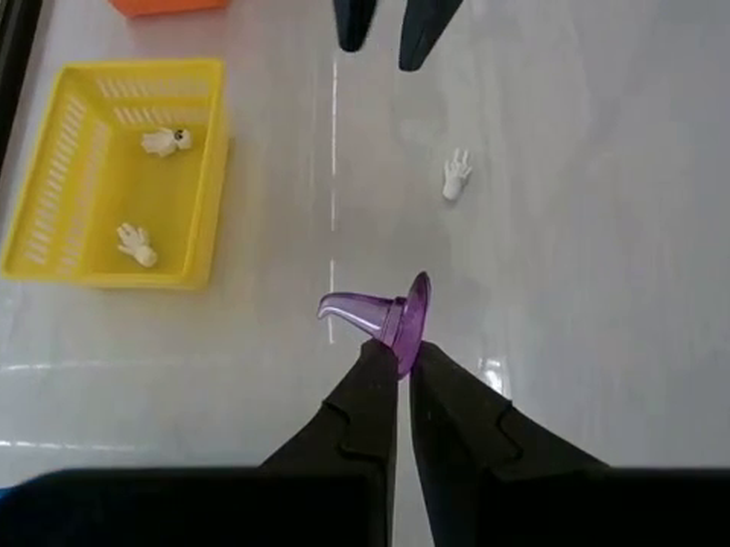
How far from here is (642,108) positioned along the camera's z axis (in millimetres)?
348

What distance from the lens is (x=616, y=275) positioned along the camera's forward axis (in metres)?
0.308

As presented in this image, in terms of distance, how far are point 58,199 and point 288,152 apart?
152mm

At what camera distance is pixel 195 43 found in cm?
39.4

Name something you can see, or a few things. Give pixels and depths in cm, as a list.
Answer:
- purple witch hat (390, 316): 10.7 cm

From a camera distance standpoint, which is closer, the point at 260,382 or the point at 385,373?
the point at 385,373

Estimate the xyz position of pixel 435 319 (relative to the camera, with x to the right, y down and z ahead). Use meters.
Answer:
(0.044, 0.029, 0.306)

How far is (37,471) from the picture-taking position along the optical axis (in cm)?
29.0

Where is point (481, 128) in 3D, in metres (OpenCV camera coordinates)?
(0.082, -0.103, 0.350)

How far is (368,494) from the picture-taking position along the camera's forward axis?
0.035m

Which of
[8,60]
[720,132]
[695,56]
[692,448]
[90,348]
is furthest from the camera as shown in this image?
[8,60]

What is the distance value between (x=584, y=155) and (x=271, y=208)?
21.7 centimetres

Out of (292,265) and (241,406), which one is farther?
(292,265)

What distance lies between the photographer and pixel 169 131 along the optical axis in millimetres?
349

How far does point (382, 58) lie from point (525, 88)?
0.357 feet

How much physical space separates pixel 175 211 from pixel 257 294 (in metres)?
0.085

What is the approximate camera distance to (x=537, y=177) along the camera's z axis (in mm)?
334

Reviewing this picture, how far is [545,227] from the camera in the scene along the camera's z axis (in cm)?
32.2
